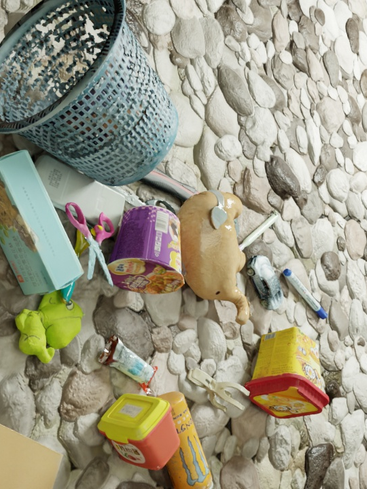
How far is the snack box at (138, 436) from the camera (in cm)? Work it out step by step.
Opposite edges: (98, 429), (176, 429)
Real span parallel to the image plane ≈ 10.6 cm
Span in the image = 176 - 98 = 78 px
Focal length ≈ 620 px
Depth = focal length · real span / span in the image = 620 · 10.6 / 78 = 84.3 cm
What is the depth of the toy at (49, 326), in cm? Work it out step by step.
Opposite edges: (20, 351), (74, 301)
Real span parallel to the image plane ≈ 9.4 cm
Span in the image = √((74 - 20)² + (351 - 301)²) = 74 px
Depth = focal length · real span / span in the image = 620 · 9.4 / 74 = 78.8 cm
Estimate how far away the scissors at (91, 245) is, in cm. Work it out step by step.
Opposite edges: (70, 202), (91, 279)
Real span parallel to the image plane ≈ 10.5 cm
Span in the image = √((91 - 70)² + (279 - 202)²) = 80 px
Depth = focal length · real span / span in the image = 620 · 10.5 / 80 = 81.4 cm
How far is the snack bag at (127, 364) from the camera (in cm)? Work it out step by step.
Opposite edges: (104, 346), (152, 378)
Real span parallel to the image plane ≈ 8.1 cm
Span in the image = √((152 - 104)² + (378 - 346)²) = 58 px
Depth = focal length · real span / span in the image = 620 · 8.1 / 58 = 86.6 cm
